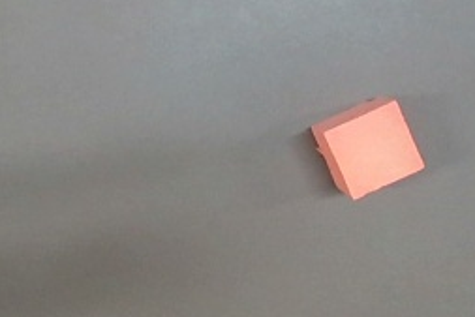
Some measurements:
Question: Say the orange foam cube near column 368, row 149 is blown leftward. Does it drift toward the edge or the middle of the image?
Answer: the middle

Question: If you stood in front of the camera facing into its lens, which hand would be on the side of the orange foam cube near column 368, row 149: left or right?
Answer: left

